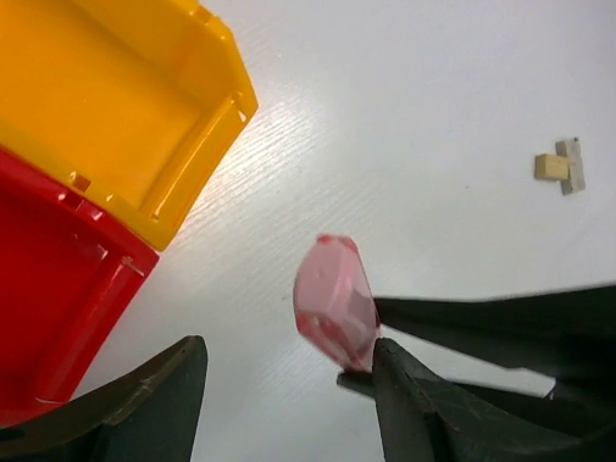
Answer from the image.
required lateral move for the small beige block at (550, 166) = right
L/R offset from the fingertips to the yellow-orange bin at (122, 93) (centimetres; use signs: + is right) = -11.5
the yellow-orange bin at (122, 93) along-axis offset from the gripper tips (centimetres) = 21.9
